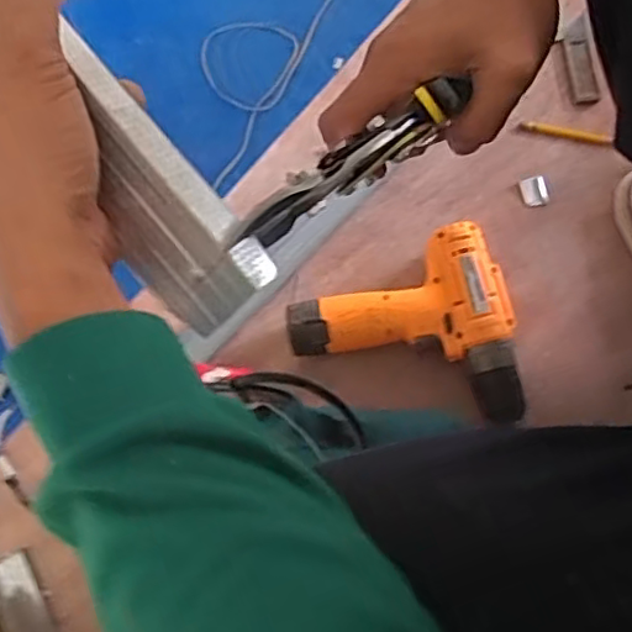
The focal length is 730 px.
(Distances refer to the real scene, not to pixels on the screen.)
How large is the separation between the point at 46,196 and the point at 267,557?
158mm

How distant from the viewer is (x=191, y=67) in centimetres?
153.5

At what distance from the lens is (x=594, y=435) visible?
1.268 feet

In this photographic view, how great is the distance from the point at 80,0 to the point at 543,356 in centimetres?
127.4

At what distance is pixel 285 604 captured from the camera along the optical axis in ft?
0.748

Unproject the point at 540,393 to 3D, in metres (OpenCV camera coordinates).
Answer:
(0.207, 0.071, 0.661)

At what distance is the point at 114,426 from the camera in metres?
0.247

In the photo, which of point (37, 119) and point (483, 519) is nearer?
point (37, 119)

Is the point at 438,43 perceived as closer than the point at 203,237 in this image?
No

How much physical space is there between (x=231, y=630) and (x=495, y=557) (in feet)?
0.455

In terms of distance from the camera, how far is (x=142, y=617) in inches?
9.26

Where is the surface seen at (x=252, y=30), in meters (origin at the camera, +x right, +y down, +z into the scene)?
(-0.135, -0.618, 1.568)

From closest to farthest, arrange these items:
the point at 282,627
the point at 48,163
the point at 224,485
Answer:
the point at 282,627 → the point at 224,485 → the point at 48,163

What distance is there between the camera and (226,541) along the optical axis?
23.7 centimetres

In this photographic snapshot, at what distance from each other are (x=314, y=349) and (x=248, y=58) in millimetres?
1073

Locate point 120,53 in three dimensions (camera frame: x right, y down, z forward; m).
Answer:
(-0.401, -0.540, 1.509)

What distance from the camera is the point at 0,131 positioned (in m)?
0.284

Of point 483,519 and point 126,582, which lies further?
point 483,519

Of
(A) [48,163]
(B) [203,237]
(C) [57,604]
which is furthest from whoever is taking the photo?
(C) [57,604]

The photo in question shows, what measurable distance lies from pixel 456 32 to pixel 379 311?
323 mm

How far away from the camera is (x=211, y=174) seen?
4.791ft

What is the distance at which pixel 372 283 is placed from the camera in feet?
2.288

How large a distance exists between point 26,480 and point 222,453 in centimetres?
46.9
